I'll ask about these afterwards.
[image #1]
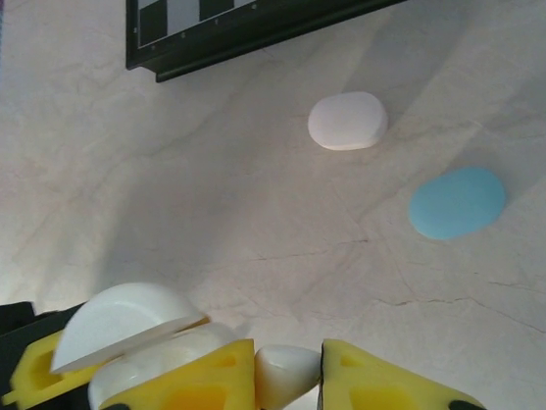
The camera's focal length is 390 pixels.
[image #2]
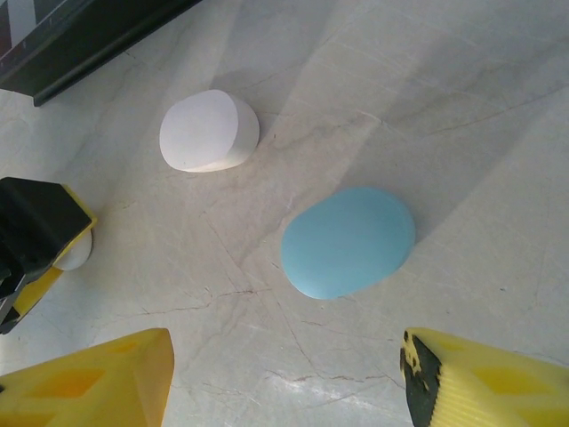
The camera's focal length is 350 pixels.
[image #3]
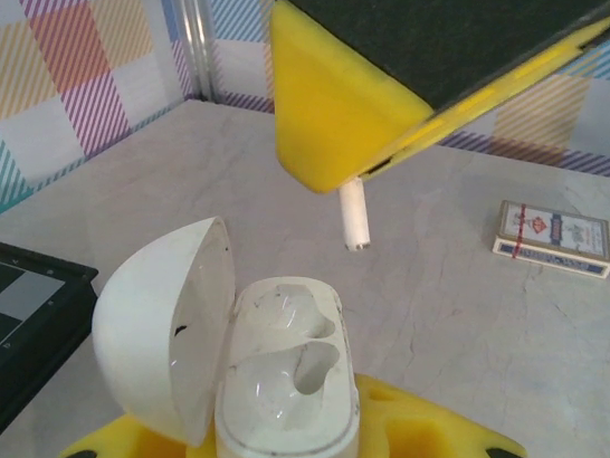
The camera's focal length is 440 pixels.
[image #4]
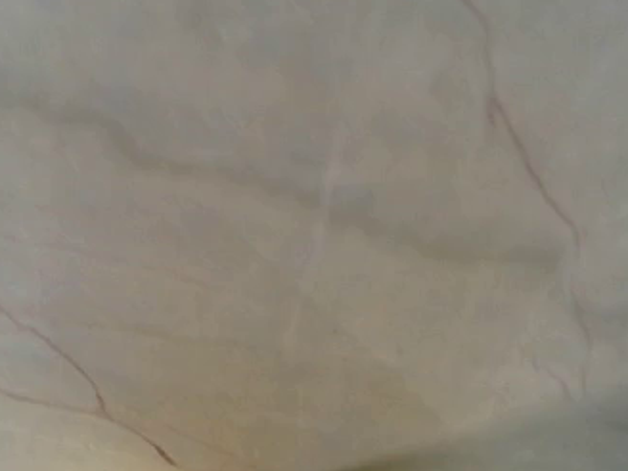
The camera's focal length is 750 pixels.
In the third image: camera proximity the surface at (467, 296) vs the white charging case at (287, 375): white charging case at (287, 375)
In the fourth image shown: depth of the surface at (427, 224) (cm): 6.0
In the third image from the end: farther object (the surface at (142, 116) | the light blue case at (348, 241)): surface at (142, 116)
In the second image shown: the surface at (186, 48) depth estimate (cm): 22.7
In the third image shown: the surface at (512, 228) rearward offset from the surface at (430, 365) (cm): 8.4
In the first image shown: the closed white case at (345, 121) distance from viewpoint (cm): 28.8
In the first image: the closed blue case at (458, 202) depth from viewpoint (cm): 24.4
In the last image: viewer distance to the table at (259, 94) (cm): 5.2
